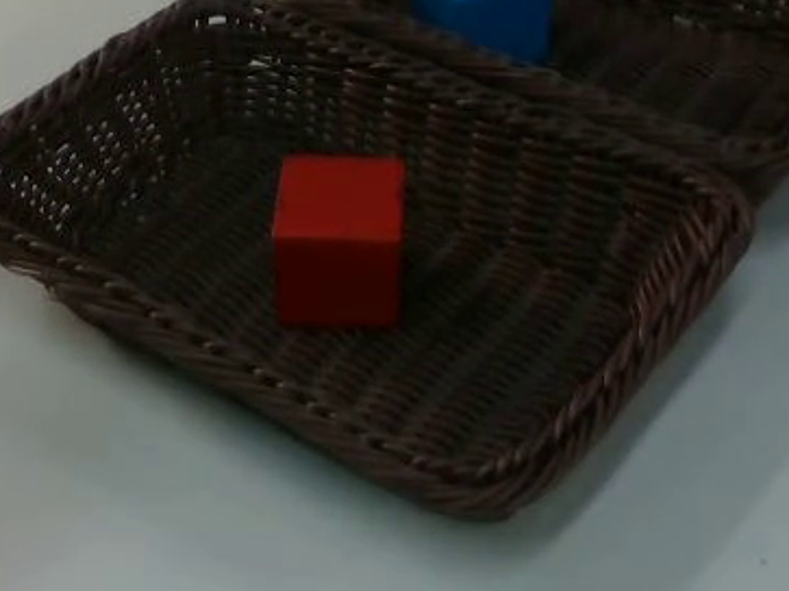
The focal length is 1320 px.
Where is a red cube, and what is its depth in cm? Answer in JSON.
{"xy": [340, 214], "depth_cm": 51.2}
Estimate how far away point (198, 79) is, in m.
0.62
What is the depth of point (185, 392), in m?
0.54
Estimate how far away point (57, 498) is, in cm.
50.6
